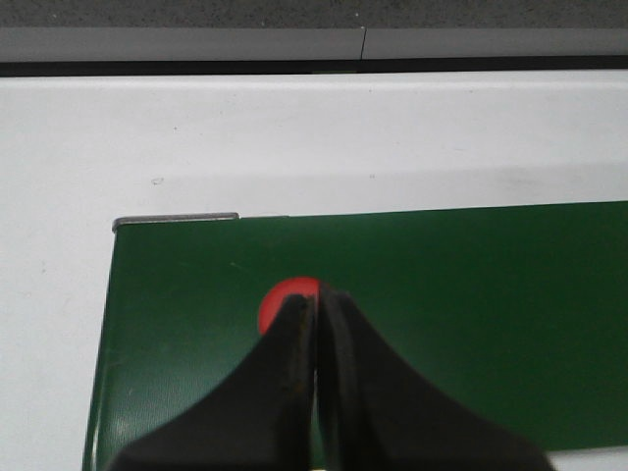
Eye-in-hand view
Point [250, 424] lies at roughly 2.5 in from the camera.
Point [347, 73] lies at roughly 18.6 in from the camera.
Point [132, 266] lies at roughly 11.8 in from the camera.
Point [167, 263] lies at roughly 11.8 in from the camera.
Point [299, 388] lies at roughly 3.1 in from the camera.
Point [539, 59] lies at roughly 19.1 in from the camera.
